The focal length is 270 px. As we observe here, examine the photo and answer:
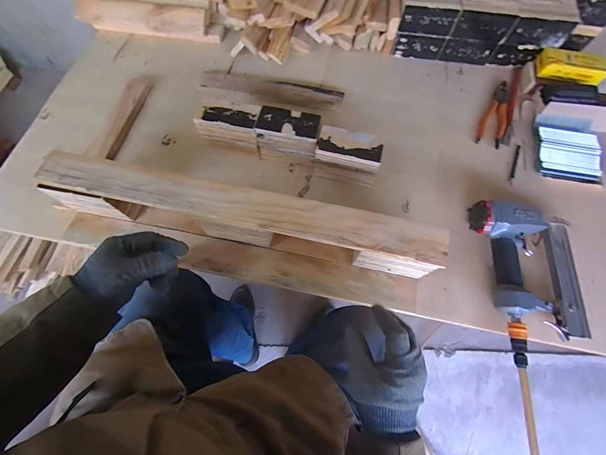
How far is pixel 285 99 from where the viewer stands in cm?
61.9

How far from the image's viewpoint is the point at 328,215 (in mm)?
410

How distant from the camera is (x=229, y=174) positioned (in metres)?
0.57

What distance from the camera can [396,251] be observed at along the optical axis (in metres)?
0.39

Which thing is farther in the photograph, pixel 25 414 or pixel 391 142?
pixel 391 142

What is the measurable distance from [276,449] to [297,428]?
0.05 metres

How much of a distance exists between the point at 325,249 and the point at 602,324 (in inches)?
19.25

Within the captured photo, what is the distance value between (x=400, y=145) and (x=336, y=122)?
0.15 metres

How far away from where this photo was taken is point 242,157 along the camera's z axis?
0.57 m

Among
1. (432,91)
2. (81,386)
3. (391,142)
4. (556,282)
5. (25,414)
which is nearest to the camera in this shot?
(25,414)

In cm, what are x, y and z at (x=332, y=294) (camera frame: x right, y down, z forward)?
(5.0, 11.3, 46.5)

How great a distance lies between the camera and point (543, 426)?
0.93 metres

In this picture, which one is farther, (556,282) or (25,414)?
(556,282)

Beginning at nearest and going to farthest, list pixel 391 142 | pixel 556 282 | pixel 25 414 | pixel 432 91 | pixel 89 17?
1. pixel 25 414
2. pixel 556 282
3. pixel 391 142
4. pixel 432 91
5. pixel 89 17

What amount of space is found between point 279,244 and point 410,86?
0.51 meters

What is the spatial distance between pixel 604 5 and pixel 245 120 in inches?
32.38

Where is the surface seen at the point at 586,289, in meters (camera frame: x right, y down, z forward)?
(0.506, 0.111, 0.489)

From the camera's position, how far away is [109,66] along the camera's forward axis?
70.2 cm

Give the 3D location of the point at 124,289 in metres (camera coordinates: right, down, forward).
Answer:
(-0.211, 0.073, 0.325)

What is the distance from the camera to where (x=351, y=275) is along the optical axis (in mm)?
477

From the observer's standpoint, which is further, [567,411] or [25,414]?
[567,411]

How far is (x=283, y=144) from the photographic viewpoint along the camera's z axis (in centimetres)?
52.9

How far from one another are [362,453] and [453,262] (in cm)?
34.2
